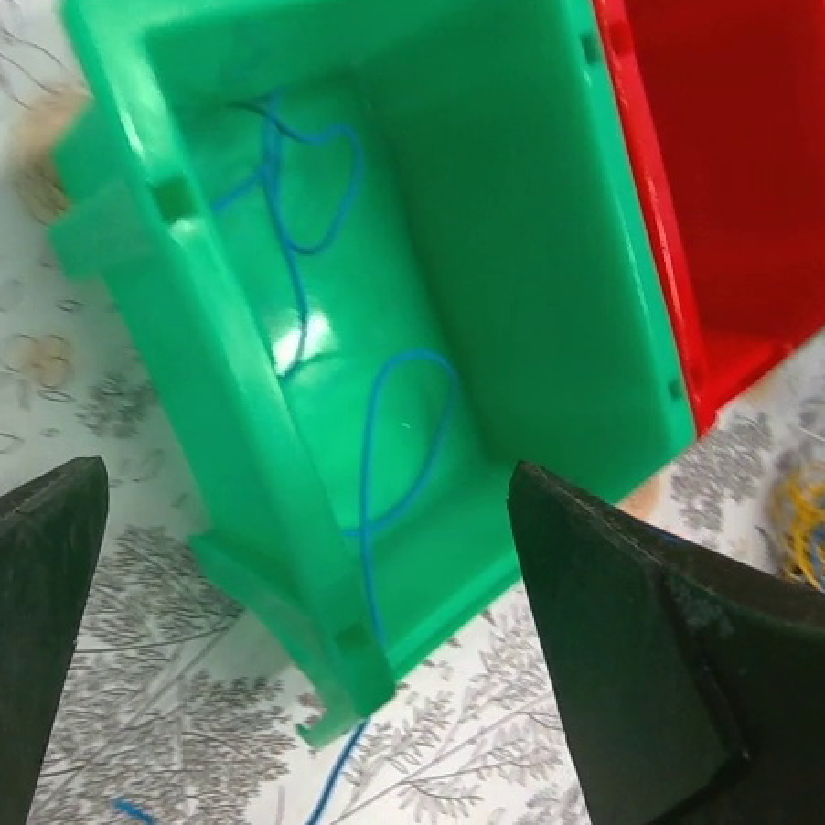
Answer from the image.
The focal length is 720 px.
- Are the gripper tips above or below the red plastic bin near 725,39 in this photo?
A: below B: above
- A
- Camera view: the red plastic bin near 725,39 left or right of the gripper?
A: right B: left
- A
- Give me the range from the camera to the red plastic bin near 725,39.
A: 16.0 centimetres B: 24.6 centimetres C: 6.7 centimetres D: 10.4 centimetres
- B
